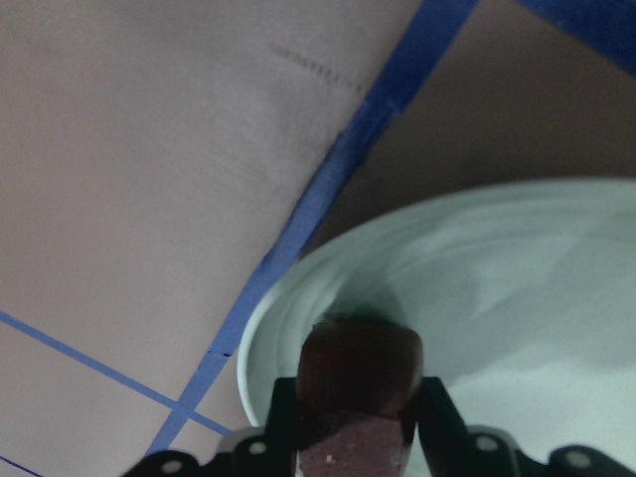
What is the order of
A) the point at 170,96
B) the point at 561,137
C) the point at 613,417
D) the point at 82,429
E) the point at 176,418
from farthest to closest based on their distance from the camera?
the point at 82,429 > the point at 176,418 > the point at 613,417 > the point at 170,96 > the point at 561,137

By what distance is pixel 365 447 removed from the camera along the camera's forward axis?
130mm

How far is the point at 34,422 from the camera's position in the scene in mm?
308

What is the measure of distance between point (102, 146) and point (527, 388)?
0.161 m

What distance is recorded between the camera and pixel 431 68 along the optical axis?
0.105 m

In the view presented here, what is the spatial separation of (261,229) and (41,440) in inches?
11.55

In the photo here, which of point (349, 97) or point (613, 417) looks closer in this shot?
point (349, 97)

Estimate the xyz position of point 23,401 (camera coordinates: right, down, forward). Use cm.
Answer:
(-19.1, 10.5, 29.2)

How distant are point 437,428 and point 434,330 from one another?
34mm

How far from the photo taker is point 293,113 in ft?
0.397

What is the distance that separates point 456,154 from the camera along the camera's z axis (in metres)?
0.116

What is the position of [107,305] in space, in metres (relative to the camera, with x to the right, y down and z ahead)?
(-0.093, 0.029, 0.199)

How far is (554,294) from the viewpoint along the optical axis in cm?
13.1

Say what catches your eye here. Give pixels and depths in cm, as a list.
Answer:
- bun (360, 362): 13.0 cm

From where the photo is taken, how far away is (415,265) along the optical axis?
0.444ft

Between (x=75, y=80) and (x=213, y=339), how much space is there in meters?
0.111

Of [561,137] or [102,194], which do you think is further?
[102,194]

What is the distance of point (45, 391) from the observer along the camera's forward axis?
272 millimetres
